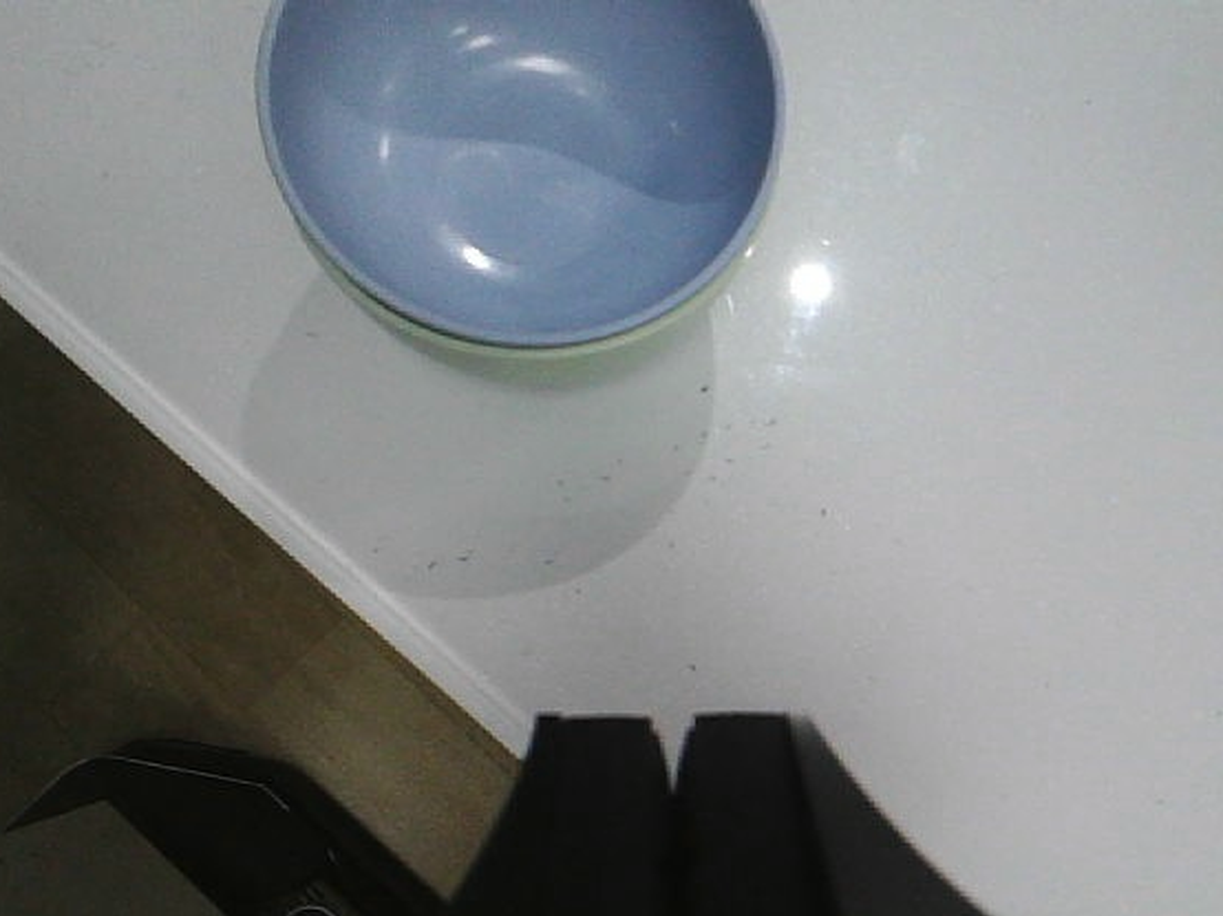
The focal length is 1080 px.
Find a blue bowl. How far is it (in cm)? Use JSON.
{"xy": [530, 175], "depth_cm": 33.7}
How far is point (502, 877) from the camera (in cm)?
8.6
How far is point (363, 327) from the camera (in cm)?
34.1
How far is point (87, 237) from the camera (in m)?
0.35
